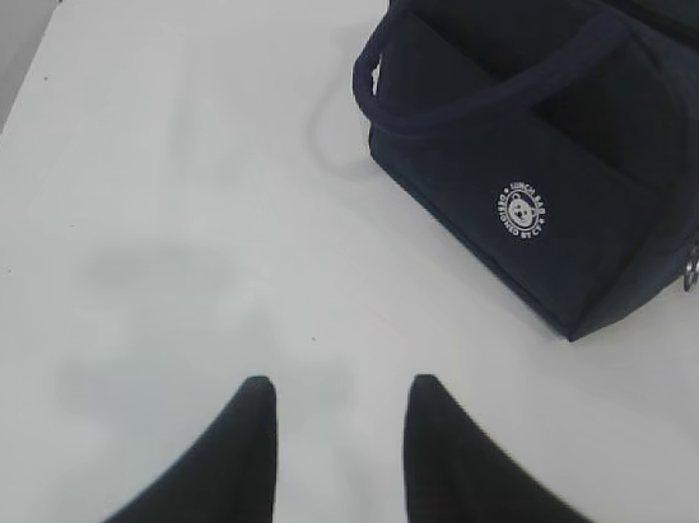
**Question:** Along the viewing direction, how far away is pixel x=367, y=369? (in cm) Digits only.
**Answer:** 39.3

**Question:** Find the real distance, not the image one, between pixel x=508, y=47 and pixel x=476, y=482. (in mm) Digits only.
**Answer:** 301

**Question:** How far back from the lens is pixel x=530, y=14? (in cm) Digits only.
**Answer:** 31.7

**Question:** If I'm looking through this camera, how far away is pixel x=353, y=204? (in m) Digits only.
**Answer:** 0.477

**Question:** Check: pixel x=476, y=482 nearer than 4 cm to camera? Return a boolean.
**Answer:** false

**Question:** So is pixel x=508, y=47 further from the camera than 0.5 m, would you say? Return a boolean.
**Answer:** false

